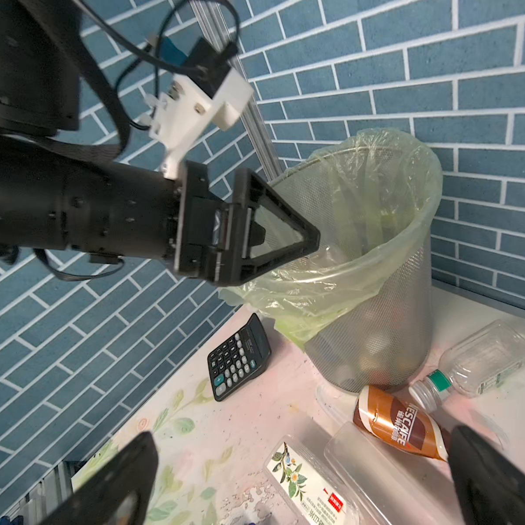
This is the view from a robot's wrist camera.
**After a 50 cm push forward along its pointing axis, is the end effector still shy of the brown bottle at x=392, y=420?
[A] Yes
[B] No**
B

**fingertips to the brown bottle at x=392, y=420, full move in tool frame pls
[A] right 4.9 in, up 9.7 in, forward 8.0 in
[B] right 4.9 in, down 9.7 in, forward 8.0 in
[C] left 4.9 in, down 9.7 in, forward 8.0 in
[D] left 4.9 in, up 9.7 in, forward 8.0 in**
B

